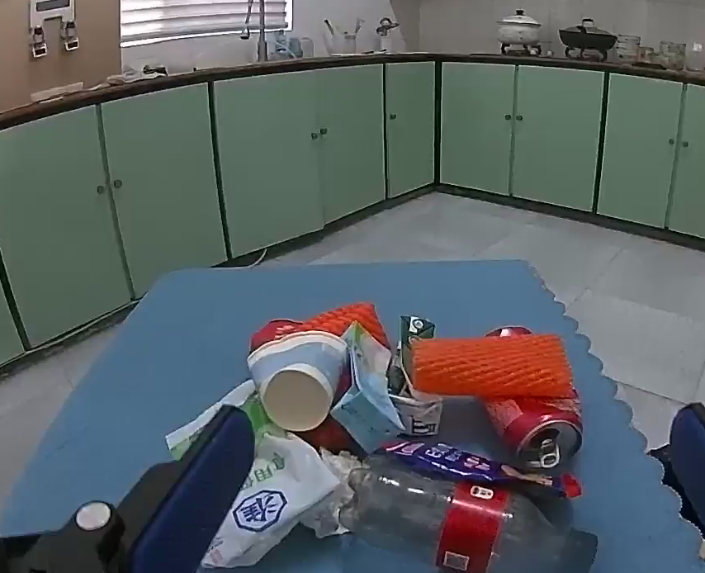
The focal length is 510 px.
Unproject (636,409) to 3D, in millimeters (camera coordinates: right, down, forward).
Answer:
(693, 316, 1095)

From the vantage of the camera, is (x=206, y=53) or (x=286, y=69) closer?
(x=286, y=69)

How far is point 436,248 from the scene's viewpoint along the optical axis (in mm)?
2100

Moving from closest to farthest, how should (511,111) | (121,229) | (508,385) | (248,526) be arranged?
1. (248,526)
2. (508,385)
3. (121,229)
4. (511,111)

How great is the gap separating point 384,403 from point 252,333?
0.833 ft

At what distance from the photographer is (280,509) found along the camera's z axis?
31.1 centimetres

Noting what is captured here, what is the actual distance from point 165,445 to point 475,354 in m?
0.289

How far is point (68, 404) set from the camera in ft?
1.585

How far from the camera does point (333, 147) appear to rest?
2.204 m

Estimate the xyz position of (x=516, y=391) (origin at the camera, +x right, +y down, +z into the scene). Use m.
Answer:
(0.131, 0.087, 0.391)

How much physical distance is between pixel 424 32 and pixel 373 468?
11.147ft

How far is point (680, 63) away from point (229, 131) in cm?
195.7

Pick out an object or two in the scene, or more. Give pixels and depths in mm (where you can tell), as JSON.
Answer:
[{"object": "ribbed orange foam sleeve", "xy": [494, 364], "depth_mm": 401}, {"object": "paper cup", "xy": [295, 383], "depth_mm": 364}, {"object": "dented red can", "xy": [535, 424], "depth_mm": 349}, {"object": "clear plastic bottle", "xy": [461, 523]}]

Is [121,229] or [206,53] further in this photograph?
[206,53]

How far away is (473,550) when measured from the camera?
0.256m

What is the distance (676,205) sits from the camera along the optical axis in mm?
1921

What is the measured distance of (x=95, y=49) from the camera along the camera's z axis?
1.521 m

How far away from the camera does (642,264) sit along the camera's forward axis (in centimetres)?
181.8
